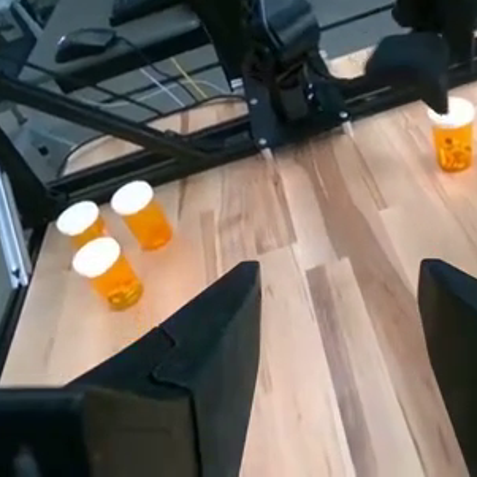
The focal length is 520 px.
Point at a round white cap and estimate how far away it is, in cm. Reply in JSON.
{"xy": [129, 200], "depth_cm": 54.8}
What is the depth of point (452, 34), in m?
0.413
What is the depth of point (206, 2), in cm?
90.0
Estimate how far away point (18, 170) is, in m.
0.627
